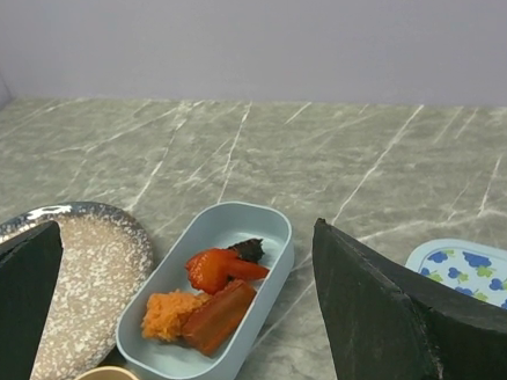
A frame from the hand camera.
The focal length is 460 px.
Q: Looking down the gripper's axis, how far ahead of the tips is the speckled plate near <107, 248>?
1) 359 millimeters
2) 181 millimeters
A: 2)
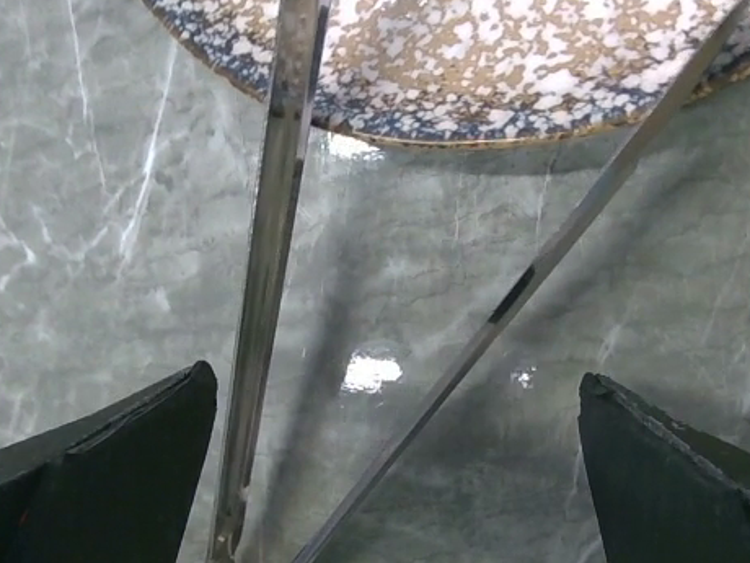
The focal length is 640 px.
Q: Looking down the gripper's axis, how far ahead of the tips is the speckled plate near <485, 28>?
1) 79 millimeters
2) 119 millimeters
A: 1)
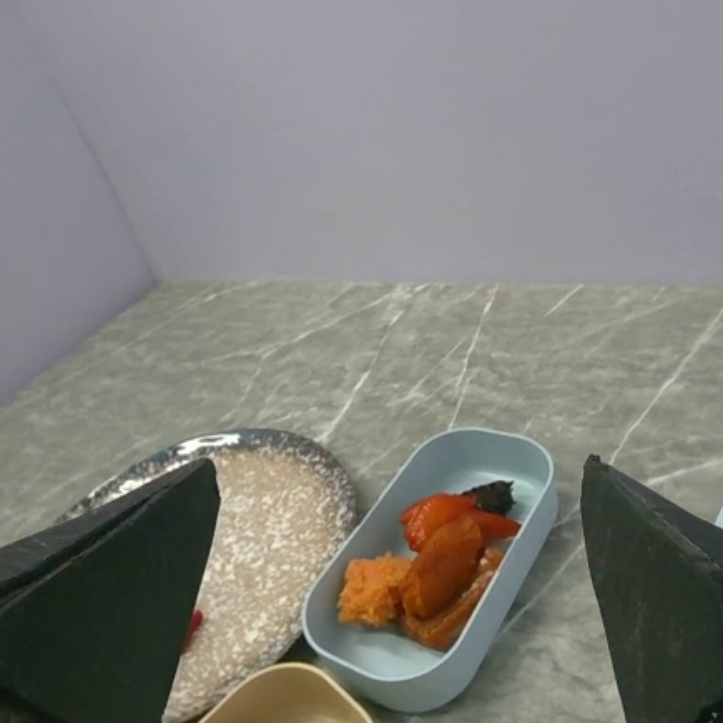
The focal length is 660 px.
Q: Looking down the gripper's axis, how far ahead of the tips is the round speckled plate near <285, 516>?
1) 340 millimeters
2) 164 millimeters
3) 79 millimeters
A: 2)
